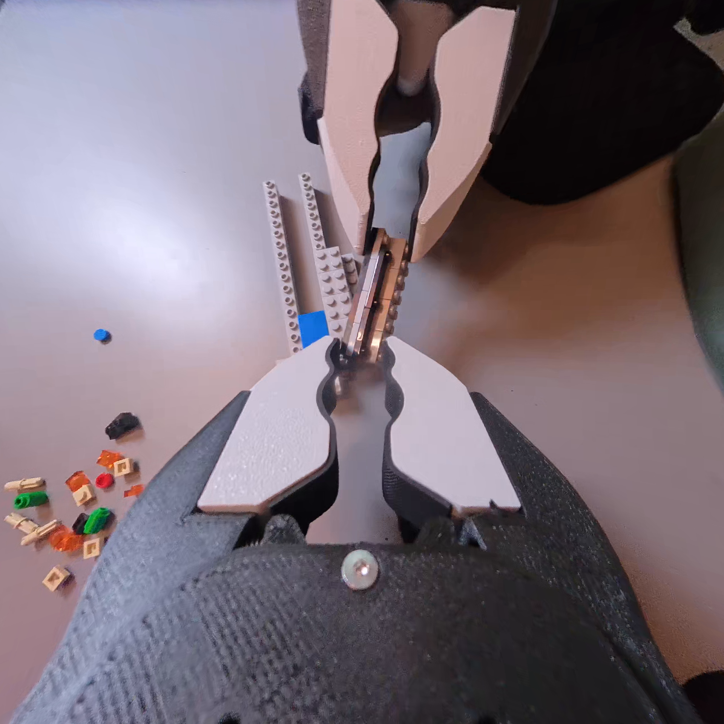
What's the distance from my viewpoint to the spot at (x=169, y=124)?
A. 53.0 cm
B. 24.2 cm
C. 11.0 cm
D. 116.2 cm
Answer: B. 24.2 cm
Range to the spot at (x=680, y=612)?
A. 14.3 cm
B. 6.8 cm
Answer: A. 14.3 cm
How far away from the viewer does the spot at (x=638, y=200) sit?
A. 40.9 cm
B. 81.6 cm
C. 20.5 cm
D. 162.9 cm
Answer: C. 20.5 cm
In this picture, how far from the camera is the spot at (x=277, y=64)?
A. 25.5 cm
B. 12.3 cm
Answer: A. 25.5 cm
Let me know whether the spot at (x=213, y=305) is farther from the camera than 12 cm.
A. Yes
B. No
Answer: A. Yes
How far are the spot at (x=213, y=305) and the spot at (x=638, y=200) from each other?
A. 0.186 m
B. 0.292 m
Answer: B. 0.292 m
